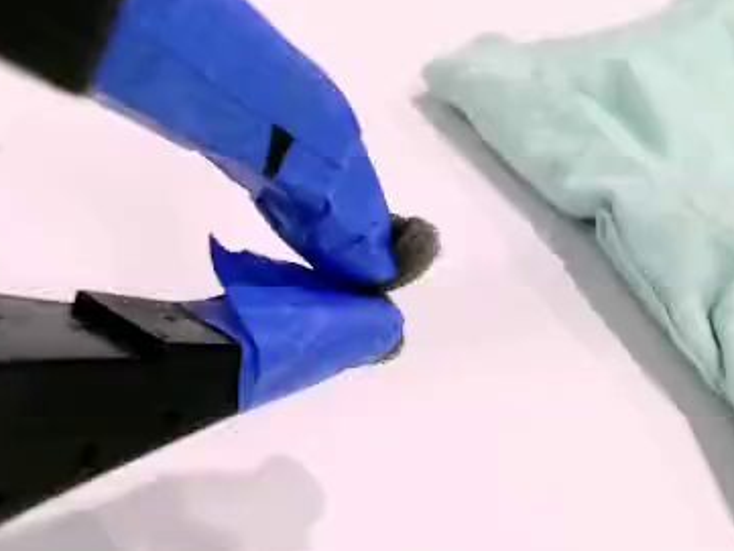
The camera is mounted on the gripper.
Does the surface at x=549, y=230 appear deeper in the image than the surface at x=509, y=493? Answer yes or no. Yes.
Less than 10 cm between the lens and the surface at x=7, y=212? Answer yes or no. No.
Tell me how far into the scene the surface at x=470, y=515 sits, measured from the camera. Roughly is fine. 15 cm.
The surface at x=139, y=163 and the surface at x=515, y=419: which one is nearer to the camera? The surface at x=515, y=419.
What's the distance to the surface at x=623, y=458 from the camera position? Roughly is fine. 16 cm.
